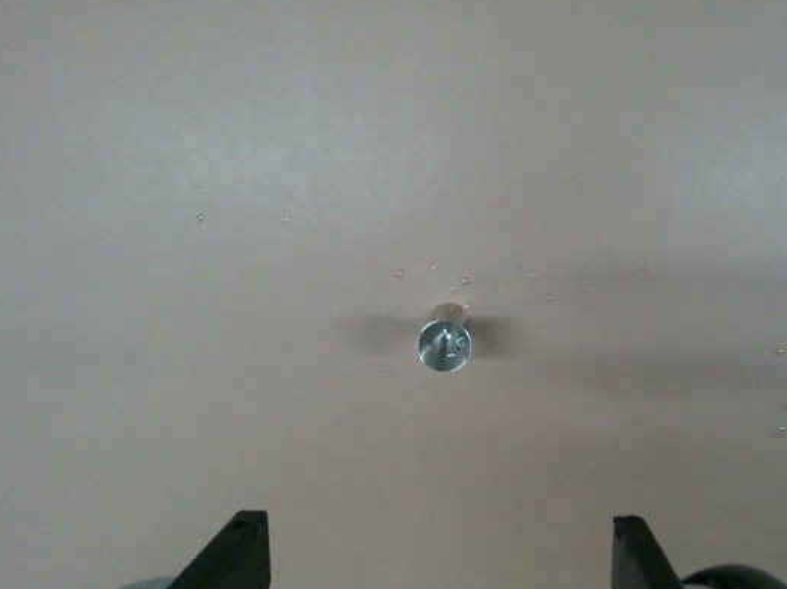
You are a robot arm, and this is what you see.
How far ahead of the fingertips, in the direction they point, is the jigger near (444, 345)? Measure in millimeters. 361
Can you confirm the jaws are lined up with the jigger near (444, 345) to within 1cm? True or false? false
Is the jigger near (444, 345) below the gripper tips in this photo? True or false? false
